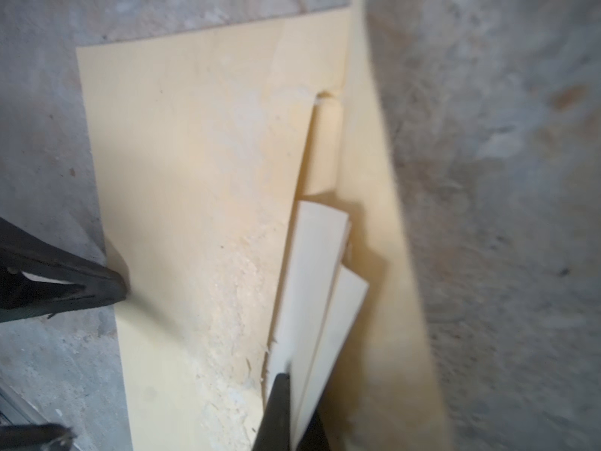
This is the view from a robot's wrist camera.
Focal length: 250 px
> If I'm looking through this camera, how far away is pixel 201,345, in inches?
4.2 inches.
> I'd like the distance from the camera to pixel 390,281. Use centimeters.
7.6 centimeters.
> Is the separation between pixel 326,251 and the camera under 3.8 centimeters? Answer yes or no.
No.
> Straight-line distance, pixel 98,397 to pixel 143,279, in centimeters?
11.3 centimeters.
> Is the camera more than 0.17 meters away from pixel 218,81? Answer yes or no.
No.
